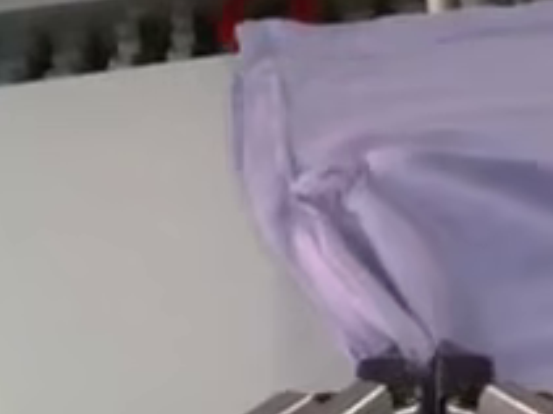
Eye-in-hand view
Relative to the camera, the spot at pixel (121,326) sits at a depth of 28 centimeters.
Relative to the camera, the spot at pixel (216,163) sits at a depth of 35 centimeters.
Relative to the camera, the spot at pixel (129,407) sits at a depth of 25 centimeters.
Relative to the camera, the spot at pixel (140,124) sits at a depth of 39 centimeters.
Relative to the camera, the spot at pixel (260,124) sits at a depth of 37 centimeters.
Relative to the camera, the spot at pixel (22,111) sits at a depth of 42 centimeters.
